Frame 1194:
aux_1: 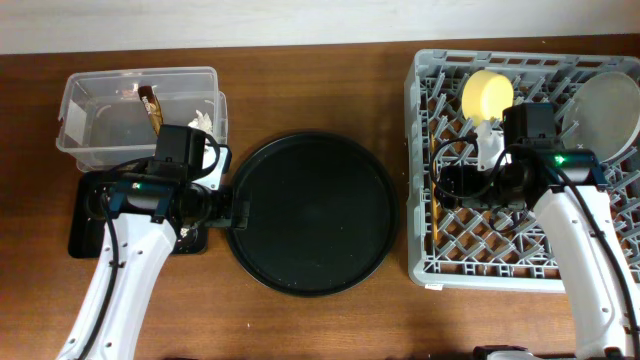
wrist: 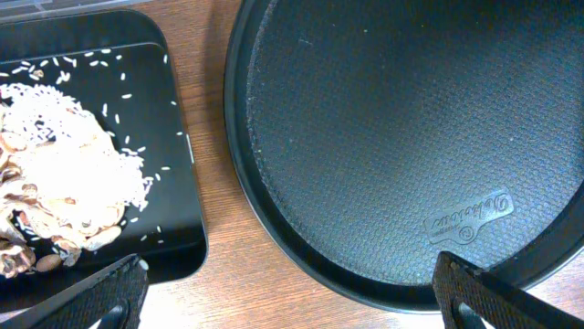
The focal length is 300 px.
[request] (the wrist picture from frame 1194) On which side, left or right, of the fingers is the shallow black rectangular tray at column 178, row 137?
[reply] left
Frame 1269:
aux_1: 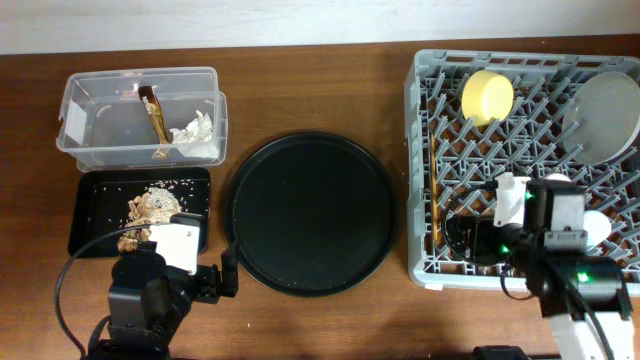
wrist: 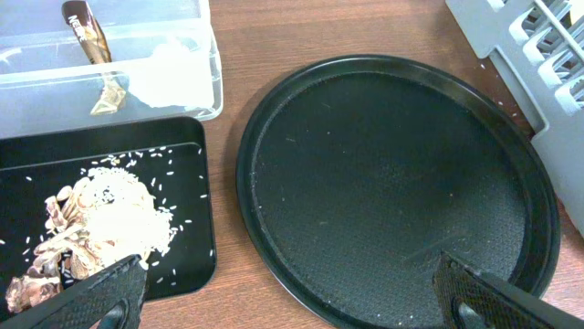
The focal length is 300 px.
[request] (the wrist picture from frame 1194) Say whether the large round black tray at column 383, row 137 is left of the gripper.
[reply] no
